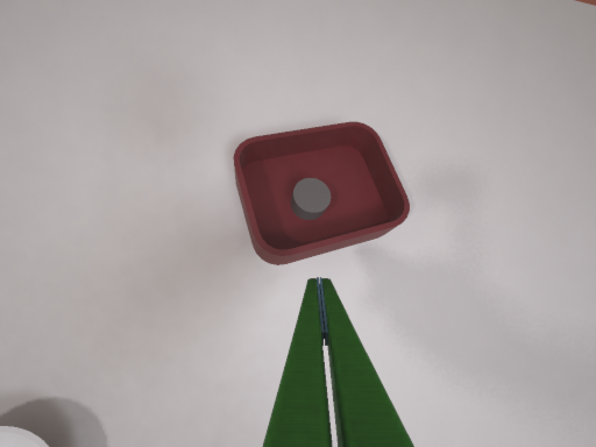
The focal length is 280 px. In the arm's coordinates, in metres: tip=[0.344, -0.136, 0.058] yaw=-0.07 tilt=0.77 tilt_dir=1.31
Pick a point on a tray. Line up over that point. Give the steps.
Tray: pixel (328, 161)
Going straight down, the gripper lands at: (294, 297)
Error right in the image ≈ 0.036 m
Error up in the image ≈ 0.144 m
Image right, in the arm's axes = (cos(yaw), sin(yaw)) = (cos(-0.07), sin(-0.07)) = (0.998, -0.070)
Image up, in the arm's axes = (-sin(yaw), cos(yaw)) = (0.070, 0.998)
Move = error right × image right + error up × image up = 0.036 × (0.998, -0.070) + 0.144 × (0.070, 0.998) = (0.046, 0.141) m
Target = tip + move = (0.344, -0.136) + (0.046, 0.141) = (0.390, 0.005) m
Length of the move = √(0.046² + 0.141²) = 0.148 m
Lined up before the move (within 0.02 m)? 0.148 ≥ 0.02, so no
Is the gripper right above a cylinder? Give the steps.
Cylinder: pixel (310, 198)
Going straight down, the gripper lands at: (294, 297)
Error right in the image ≈ 0.011 m
Error up in the image ≈ 0.088 m
Image right, in the arm's axes = (cos(yaw), sin(yaw)) = (cos(-0.07), sin(-0.07)) = (0.998, -0.070)
Image up, in the arm's axes = (-sin(yaw), cos(yaw)) = (0.070, 0.998)
Move = error right × image right + error up × image up = 0.011 × (0.998, -0.070) + 0.088 × (0.070, 0.998) = (0.017, 0.087) m
Target = tip + move = (0.344, -0.136) + (0.017, 0.087) = (0.361, -0.049) m
Length of the move = √(0.017² + 0.087²) = 0.089 m
Lined up (within 0.02 m)? 0.089 ≥ 0.02, so no
